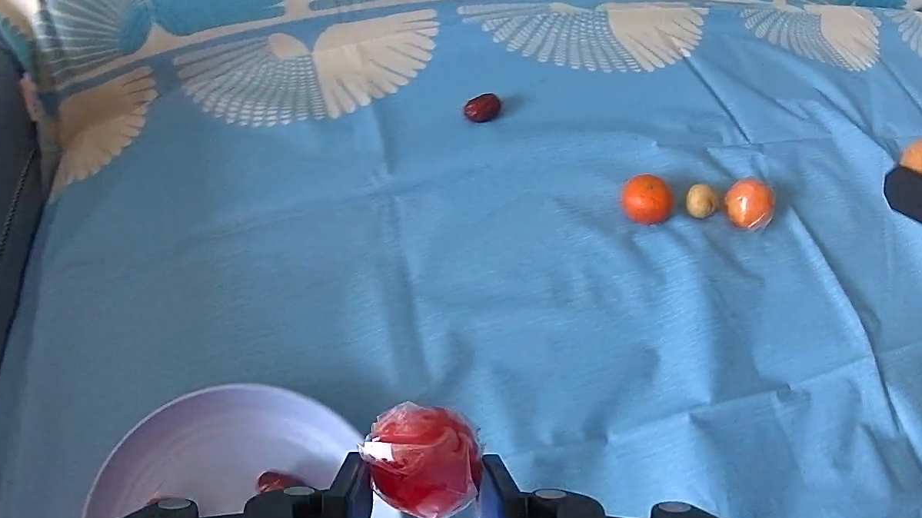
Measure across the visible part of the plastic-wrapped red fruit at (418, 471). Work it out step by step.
Actual size: about 2.9 cm
Opposite edges: (411, 514), (429, 406)
Size in pixels = sqrt((429 - 411)^2 + (514 - 406)^2) = 109 px
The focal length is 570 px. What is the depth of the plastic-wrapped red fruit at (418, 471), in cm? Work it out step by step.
Distance from the camera = focal length * actual size / size in pixels = 570 * 2.9 / 109 = 15.2 cm
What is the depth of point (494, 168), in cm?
42.9
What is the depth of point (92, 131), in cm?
50.1
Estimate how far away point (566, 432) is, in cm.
32.1
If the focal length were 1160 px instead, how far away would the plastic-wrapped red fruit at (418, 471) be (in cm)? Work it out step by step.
Distance from the camera = focal length * actual size / size in pixels = 1160 * 2.9 / 109 = 30.9 cm
